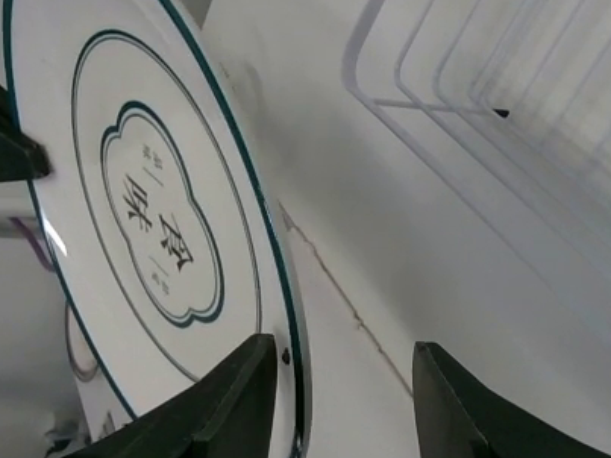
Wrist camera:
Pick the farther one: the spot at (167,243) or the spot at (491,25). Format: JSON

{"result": "spot at (491,25)"}

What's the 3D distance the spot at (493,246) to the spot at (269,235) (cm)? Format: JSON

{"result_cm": 28.0}

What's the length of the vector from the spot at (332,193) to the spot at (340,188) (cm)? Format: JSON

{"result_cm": 1.2}

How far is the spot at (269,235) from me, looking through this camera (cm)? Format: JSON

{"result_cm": 14.0}

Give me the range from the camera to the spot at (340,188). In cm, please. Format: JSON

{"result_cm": 52.3}

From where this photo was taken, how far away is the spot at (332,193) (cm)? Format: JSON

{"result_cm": 53.3}

